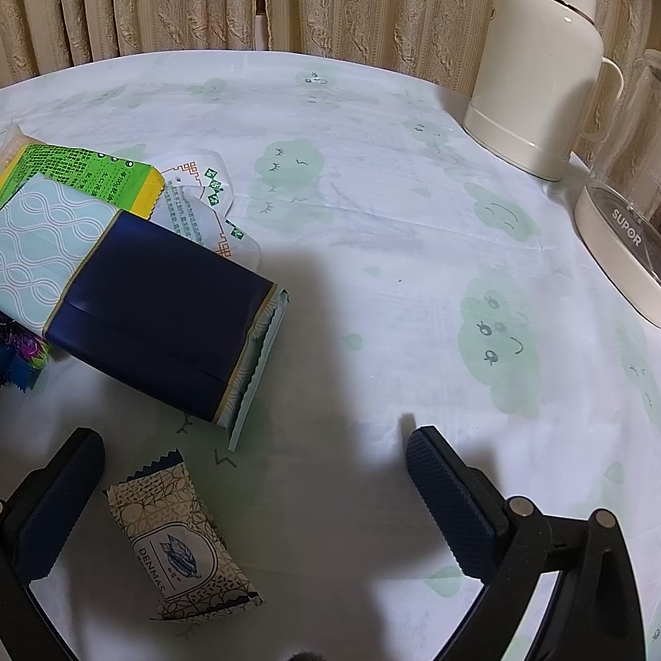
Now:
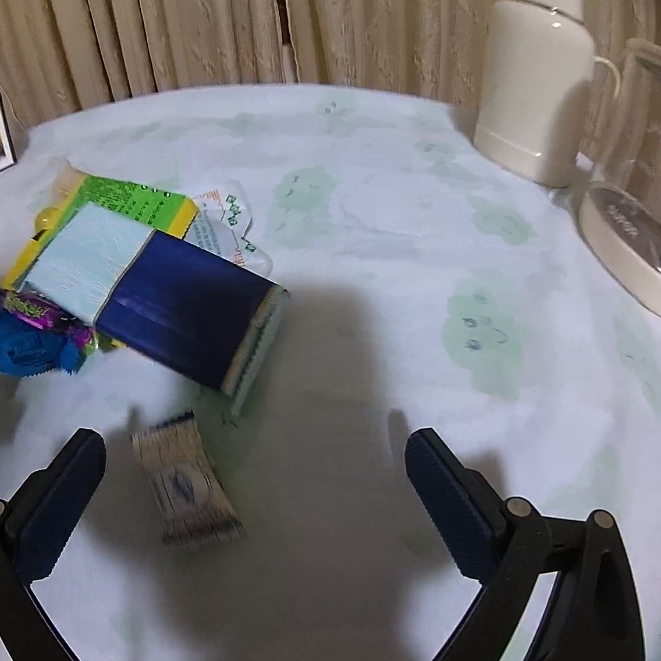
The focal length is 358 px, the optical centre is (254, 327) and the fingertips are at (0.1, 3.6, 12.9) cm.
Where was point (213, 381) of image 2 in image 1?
[204, 409]
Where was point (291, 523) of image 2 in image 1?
[307, 577]
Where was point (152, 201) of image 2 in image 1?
[111, 172]
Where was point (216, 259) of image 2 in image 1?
[197, 249]
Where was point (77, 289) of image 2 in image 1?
[21, 288]
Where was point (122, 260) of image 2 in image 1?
[79, 249]
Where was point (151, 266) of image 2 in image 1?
[116, 258]
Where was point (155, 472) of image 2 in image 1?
[141, 537]
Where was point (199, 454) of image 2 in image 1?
[195, 510]
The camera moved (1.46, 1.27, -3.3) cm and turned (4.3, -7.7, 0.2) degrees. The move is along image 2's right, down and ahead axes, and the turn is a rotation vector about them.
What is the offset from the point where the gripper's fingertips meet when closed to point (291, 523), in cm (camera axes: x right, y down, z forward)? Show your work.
Same point in image 1: (307, 577)
Lens distortion: too large to triangulate
Estimated depth ≈ 11.1 cm
Right of the camera ≈ 1.3 cm
Down from the camera ≈ 6.8 cm
From the fingertips = (right, down, depth) − fingertips = (1.3, 6.8, 11.1) − (0.1, 3.6, 12.9) = (1.2, 3.2, -1.8) cm
Between the fingers? no
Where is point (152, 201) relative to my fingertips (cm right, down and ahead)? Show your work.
Same point in image 1: (111, 172)
Lens distortion: too large to triangulate
Estimated depth ≈ 18.0 cm
Right of the camera ≈ -5.5 cm
Down from the camera ≈ -6.8 cm
From the fingertips = (right, down, depth) − fingertips = (-5.5, -6.8, 18.0) − (0.1, 3.6, 12.9) = (-5.6, -10.4, 5.1) cm
Between the fingers? no
